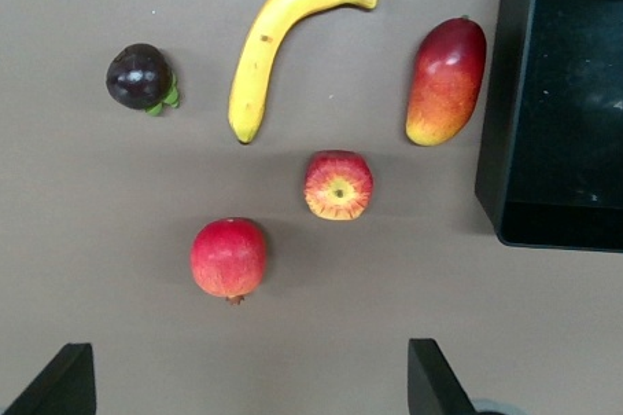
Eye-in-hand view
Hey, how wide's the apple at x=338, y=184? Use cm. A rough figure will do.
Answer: ~6 cm
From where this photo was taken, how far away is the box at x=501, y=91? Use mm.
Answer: ~474 mm
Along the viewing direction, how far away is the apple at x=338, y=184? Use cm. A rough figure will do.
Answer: ~49 cm
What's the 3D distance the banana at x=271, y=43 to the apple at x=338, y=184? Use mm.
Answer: ~145 mm
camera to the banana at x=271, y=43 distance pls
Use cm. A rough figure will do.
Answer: ~49 cm
